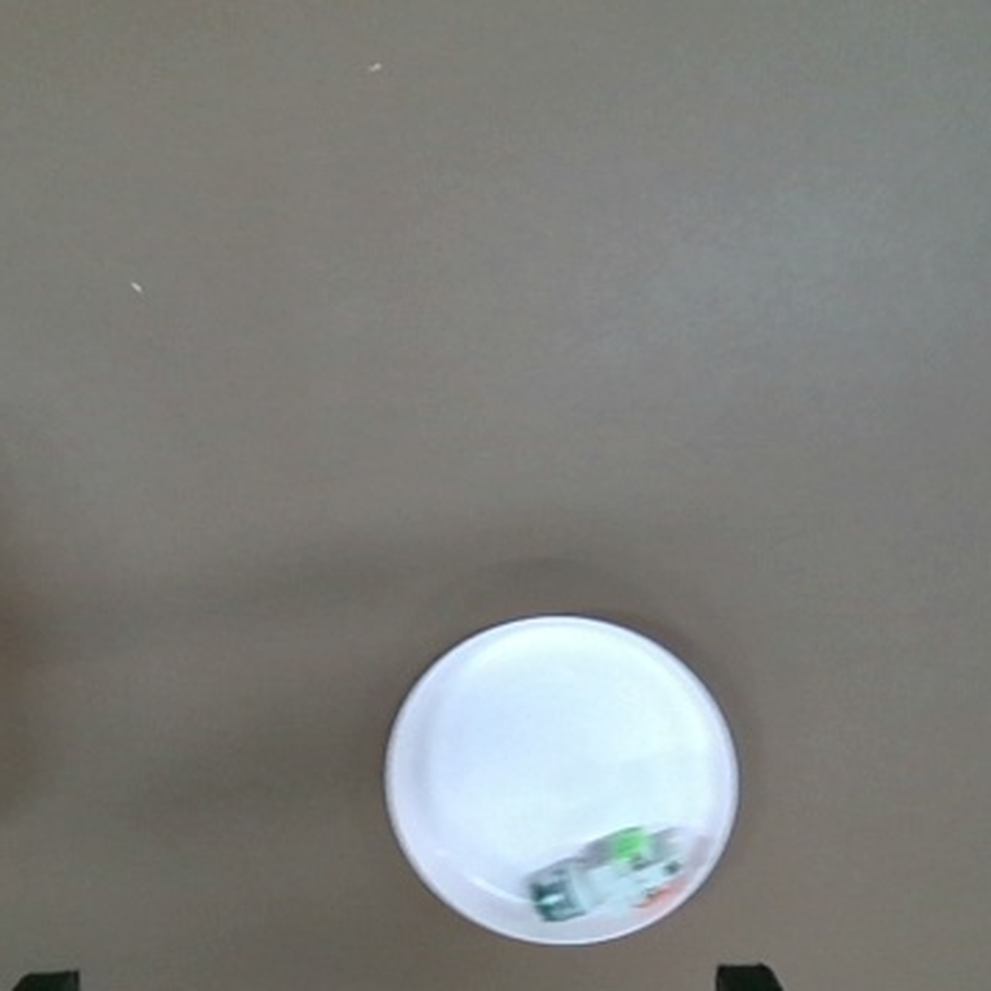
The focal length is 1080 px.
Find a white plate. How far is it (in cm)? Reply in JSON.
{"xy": [559, 748], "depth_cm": 57.9}
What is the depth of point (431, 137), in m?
0.533
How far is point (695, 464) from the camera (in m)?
0.549
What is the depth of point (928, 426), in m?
0.532
